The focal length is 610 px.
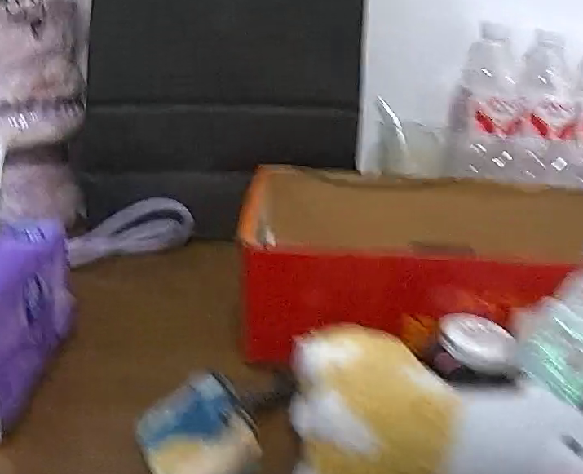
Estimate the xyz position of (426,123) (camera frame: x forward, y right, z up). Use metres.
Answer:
(0.648, 0.144, 0.127)

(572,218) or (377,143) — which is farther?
(377,143)

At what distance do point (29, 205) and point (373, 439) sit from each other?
488mm

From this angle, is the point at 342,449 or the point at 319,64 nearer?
the point at 342,449

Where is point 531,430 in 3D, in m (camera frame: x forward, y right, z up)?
(0.199, 0.087, -0.068)

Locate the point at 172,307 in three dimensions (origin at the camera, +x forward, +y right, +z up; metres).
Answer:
(0.414, -0.082, -0.047)

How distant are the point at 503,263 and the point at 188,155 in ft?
1.07

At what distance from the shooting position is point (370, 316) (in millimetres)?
322

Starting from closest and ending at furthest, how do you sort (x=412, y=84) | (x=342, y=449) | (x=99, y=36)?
(x=342, y=449), (x=99, y=36), (x=412, y=84)

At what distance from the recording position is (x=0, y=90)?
524 mm

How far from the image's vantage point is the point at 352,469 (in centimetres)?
19.1

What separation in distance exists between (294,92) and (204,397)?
34.1 centimetres

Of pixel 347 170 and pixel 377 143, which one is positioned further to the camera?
pixel 377 143

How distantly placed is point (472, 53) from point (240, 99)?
10.06 inches

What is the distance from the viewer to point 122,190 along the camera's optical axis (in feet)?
1.81

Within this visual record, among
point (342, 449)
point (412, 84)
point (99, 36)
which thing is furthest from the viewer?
point (412, 84)

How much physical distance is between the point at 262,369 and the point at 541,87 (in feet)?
1.48

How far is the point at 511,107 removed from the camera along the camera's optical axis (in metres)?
0.59

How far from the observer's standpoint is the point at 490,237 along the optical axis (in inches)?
21.22

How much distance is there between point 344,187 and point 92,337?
25.8cm

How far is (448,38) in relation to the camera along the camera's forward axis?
2.033ft

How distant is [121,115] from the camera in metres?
0.54

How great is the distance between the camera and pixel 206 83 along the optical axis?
0.53 meters
